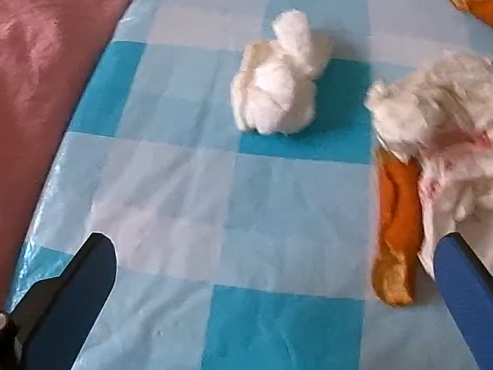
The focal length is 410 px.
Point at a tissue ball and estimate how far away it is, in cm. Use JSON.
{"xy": [277, 92], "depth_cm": 16.5}
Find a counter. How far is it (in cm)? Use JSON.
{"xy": [274, 357], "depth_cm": 12.7}
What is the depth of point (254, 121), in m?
0.168
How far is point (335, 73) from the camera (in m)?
0.189
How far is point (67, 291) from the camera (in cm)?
8.0
